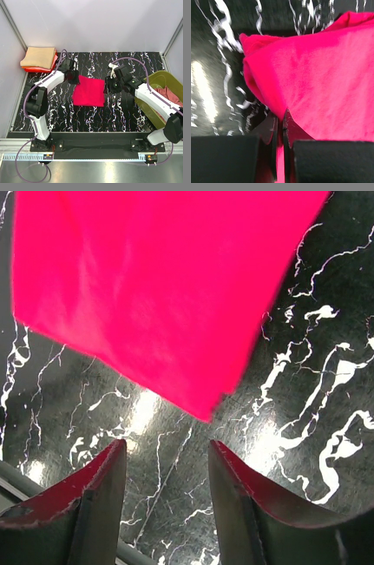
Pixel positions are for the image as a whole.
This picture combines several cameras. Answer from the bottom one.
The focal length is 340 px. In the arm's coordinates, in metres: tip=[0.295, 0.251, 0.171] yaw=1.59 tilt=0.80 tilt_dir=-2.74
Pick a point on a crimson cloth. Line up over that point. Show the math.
Crimson cloth: at (150, 287)
Spot straight below the gripper: (233, 401)
Gap right in the image ≈ -0.067 m
Gap up in the image ≈ 0.096 m
Image right, in the arm's axes = (cos(yaw), sin(yaw)) = (cos(1.59), sin(1.59)) = (-0.019, 1.000)
Image up, in the arm's axes = (-sin(yaw), cos(yaw)) = (-1.000, -0.019)
Move = gap right × image right + gap up × image up = -0.067 × (-0.019, 1.000) + 0.096 × (-1.000, -0.019) = (-0.095, -0.069) m
Goal = tip + move = (0.295, 0.251) + (-0.095, -0.069) = (0.200, 0.182) m
Length of the move = √((-0.095)² + (-0.069)²) = 0.117 m
Lined up before moving (within 0.02 m)? 0.117 ≥ 0.02, so no
